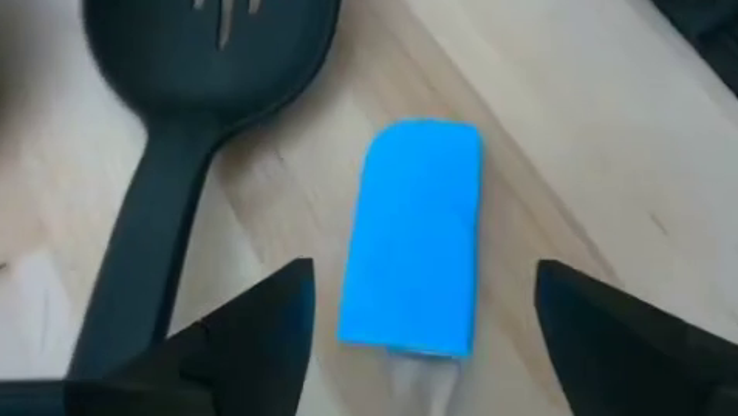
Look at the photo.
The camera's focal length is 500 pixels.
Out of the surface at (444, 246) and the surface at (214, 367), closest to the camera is the surface at (214, 367).
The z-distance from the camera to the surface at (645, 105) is 14 centimetres.
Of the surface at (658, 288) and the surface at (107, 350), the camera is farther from the surface at (658, 288).
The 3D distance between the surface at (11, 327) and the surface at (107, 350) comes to 4 centimetres.
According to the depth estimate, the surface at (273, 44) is 13 centimetres from the camera.
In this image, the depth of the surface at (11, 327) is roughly 13 centimetres.
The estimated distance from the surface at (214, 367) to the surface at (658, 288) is 11 centimetres.
